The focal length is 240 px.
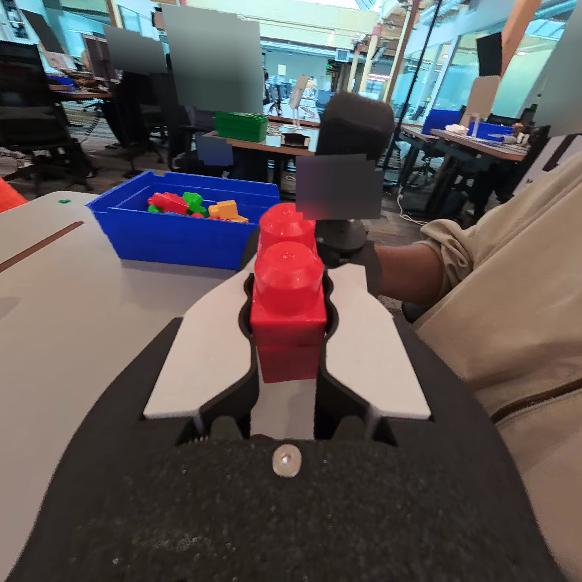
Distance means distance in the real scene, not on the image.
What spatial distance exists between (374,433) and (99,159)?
4.333 metres

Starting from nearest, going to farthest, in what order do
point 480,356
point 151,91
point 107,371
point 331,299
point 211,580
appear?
point 211,580
point 331,299
point 480,356
point 107,371
point 151,91

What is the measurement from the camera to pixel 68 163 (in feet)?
8.480

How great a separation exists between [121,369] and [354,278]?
0.284 m

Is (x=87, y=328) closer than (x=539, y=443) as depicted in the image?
No

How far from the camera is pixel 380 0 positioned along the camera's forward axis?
4900 mm

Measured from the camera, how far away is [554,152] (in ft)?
1.820

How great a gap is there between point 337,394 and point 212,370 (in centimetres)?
3.7

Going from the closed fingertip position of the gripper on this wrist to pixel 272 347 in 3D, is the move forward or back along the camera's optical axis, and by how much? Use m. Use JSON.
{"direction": "back", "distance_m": 0.037}

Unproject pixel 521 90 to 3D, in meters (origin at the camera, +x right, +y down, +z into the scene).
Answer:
(3.395, -2.962, 3.601)

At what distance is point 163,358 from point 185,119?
8.237 ft

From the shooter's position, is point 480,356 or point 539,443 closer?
point 539,443

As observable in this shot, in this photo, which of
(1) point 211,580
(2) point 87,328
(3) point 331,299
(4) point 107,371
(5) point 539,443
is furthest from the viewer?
(2) point 87,328

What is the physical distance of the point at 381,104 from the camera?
14.4cm

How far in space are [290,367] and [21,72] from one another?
305.1 cm

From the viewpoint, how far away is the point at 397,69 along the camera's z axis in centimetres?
469.0

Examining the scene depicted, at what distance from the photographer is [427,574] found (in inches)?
1.44

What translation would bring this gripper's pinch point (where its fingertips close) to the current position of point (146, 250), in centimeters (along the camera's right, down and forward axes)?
(-25.2, -6.2, 28.3)

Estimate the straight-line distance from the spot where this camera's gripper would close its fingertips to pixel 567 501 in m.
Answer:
0.254

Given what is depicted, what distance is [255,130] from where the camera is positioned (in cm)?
148.9

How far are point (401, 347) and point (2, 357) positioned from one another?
0.421m

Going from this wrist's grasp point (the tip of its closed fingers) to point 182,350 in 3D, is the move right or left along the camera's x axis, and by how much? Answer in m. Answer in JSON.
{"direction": "left", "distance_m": 0.034}

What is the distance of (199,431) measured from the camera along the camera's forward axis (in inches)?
2.51

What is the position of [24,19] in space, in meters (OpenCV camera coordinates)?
(-2.663, -2.712, 2.442)

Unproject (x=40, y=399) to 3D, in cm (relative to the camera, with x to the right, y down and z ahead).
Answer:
(-25.5, 11.1, 24.9)

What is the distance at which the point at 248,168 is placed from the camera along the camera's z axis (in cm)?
175.9

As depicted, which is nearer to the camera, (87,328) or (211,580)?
(211,580)
